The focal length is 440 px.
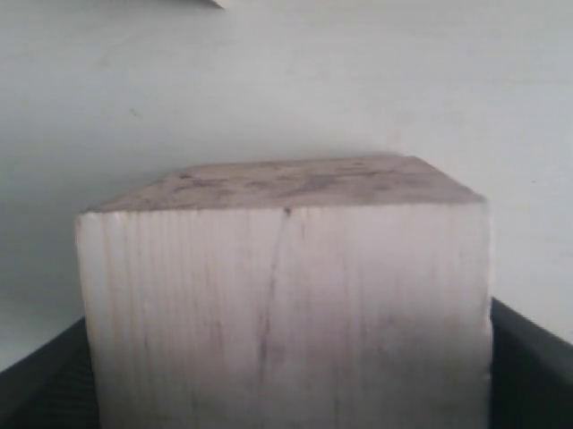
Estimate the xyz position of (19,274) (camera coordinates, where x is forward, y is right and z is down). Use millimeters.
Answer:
(182, -109, 32)

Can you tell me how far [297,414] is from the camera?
77mm

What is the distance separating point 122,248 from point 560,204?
0.149 metres

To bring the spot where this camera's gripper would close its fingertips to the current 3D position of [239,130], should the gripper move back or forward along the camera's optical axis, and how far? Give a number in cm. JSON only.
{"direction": "forward", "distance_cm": 4.2}

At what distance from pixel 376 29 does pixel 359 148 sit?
0.041m

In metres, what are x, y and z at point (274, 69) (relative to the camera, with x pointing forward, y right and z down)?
(0.157, -0.004, -0.046)

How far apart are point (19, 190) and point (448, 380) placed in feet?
0.555

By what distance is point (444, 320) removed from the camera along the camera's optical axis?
0.073m

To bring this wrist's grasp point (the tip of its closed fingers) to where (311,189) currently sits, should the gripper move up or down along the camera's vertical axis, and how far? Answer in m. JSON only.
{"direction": "up", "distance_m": 0.035}

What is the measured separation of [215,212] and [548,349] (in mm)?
66

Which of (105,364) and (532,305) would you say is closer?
(105,364)

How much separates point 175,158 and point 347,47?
0.074 meters

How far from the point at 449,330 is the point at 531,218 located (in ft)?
0.346

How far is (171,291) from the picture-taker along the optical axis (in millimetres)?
75

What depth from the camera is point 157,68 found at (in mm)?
161

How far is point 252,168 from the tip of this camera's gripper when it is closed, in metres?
0.049

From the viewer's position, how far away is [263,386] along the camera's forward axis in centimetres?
7.7

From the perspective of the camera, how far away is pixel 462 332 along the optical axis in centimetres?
7.4

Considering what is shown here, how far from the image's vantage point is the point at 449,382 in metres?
0.075

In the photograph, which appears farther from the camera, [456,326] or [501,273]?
[501,273]

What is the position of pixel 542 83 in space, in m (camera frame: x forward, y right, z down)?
(0.150, 0.086, -0.038)

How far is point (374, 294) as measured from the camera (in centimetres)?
7.3

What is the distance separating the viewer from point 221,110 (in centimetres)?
16.1

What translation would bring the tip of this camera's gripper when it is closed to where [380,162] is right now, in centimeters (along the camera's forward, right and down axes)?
(1.8, 2.8, -4.5)

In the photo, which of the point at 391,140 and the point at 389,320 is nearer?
the point at 389,320
